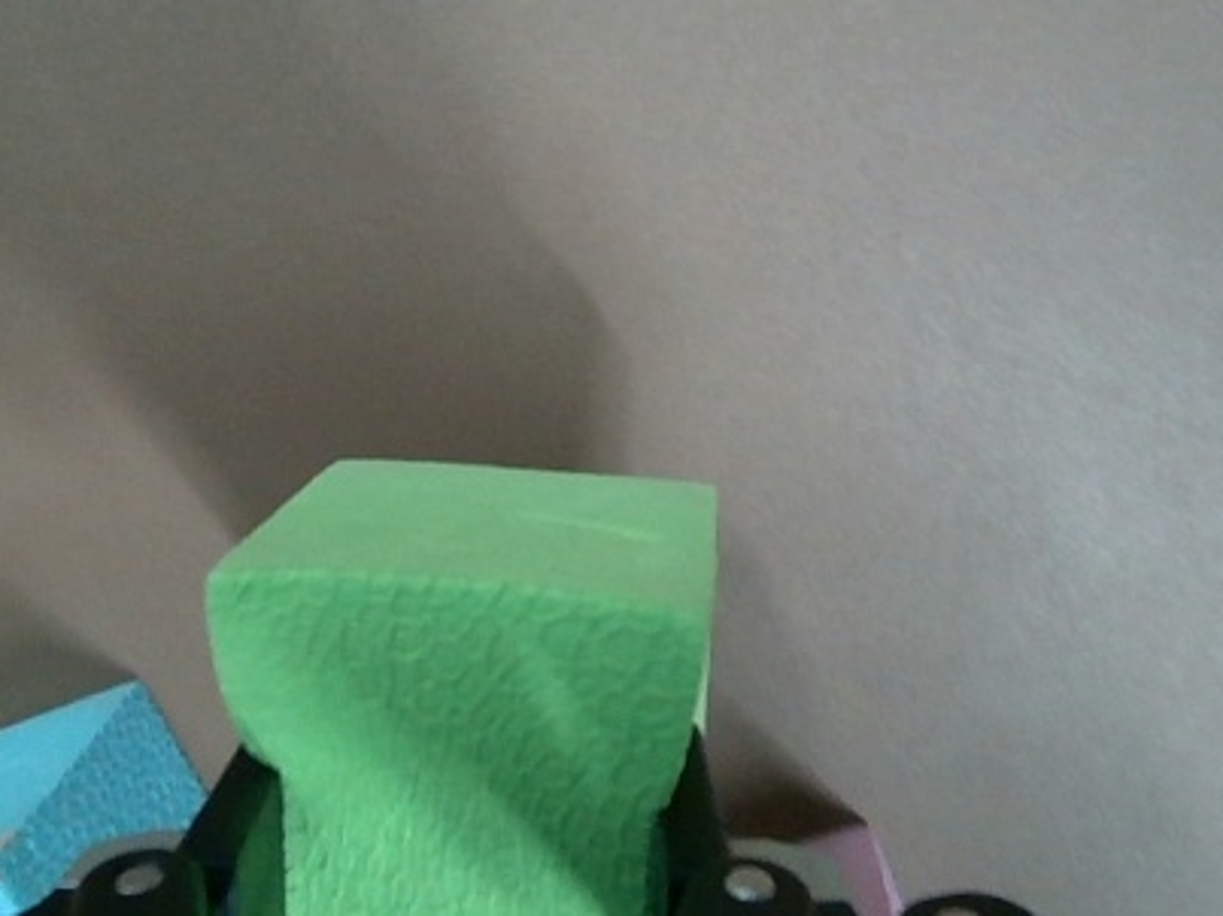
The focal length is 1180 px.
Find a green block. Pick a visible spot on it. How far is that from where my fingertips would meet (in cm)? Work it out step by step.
Where the fingertips would meet: at (476, 821), depth ≈ 16.4 cm
Green block: at (462, 650), depth ≈ 13.3 cm
Ahead = object depth - fingertip depth = 13.3 - 16.4 = -3.1 cm
Right of the fingertips ≈ 0.1 cm
Down from the fingertips ≈ -3.1 cm
Distance = √(ahead² + right² + down²) = √((-3.1)² + 0.1² + (-3.1)²) = 4.4 cm
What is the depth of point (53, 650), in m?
0.245
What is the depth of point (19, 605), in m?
0.243
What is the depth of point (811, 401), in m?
0.215
